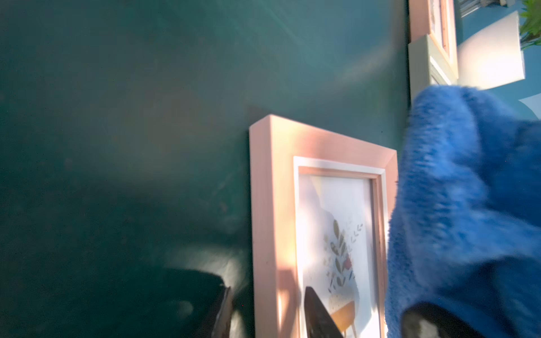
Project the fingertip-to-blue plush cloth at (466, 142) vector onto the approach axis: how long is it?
0.6 cm

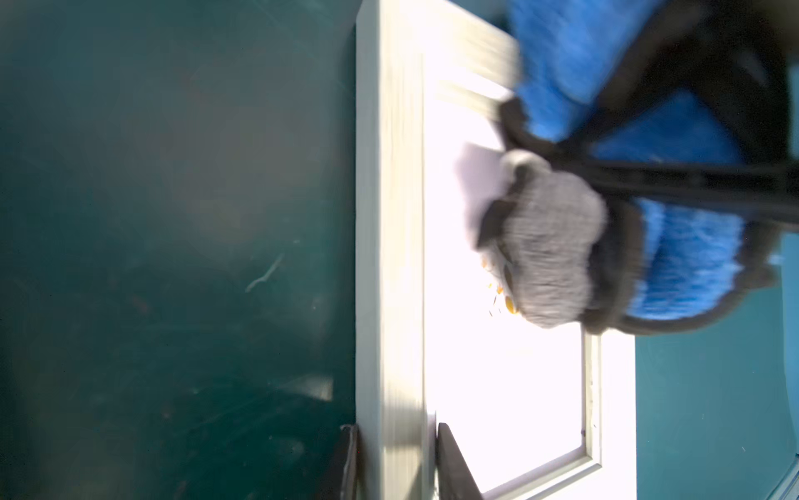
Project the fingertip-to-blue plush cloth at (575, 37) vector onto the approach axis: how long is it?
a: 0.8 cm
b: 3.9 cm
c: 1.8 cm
b: 3.9 cm

